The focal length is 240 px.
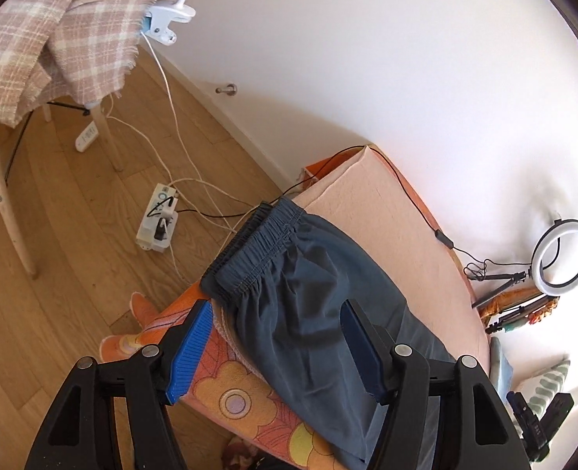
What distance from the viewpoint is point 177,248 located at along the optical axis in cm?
51.6

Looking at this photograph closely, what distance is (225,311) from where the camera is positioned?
164mm

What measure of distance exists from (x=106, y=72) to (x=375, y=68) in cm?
57.5

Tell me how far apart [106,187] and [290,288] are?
550 millimetres

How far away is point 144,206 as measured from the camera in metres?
0.503

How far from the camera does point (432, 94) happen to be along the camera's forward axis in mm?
437

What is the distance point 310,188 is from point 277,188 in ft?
1.666

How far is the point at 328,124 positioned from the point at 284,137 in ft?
0.506

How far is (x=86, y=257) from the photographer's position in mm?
378

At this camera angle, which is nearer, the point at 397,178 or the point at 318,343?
the point at 318,343

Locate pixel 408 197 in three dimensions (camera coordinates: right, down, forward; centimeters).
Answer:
(27.7, -8.7, 51.0)

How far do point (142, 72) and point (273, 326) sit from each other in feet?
3.534

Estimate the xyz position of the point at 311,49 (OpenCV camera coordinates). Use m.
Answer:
(0.069, -0.510, 0.520)

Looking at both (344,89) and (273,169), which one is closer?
(344,89)

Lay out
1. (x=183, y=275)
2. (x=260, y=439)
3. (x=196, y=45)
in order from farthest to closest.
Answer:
(x=196, y=45), (x=183, y=275), (x=260, y=439)

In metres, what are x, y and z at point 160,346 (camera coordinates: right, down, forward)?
(-0.046, 0.040, 0.071)

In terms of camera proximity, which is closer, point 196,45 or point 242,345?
point 242,345

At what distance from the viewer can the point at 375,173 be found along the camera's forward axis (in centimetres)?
45.5

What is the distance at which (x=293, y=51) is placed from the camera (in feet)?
1.790

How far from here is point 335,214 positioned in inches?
12.10

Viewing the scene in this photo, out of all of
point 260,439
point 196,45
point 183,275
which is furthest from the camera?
point 196,45

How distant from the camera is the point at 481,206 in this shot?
499mm
